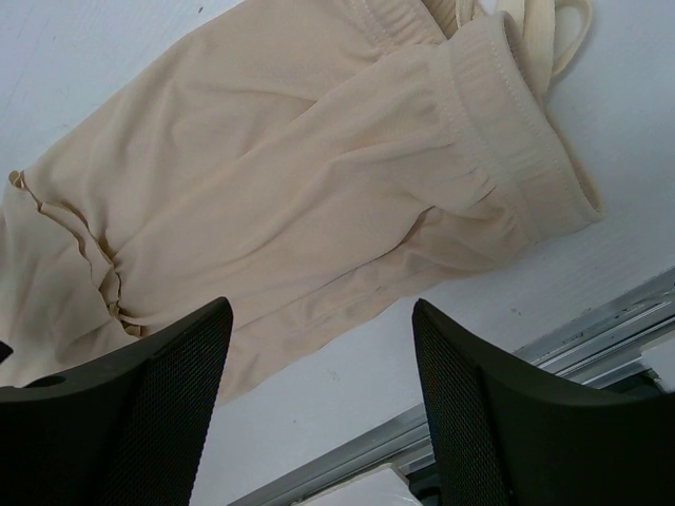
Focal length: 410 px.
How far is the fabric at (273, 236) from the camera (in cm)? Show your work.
True size ≈ 22.8 cm
Edge pixels: (179, 42), (326, 343)
Size in the image = √((326 − 179)² + (343 − 42)²) = 335 px
Distance from the camera = focal length × true size ÷ size in the image = 410 × 22.8 ÷ 335 = 27.9 cm
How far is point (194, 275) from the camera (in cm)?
32.2
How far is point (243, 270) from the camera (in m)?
0.308
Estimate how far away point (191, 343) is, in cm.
10.8
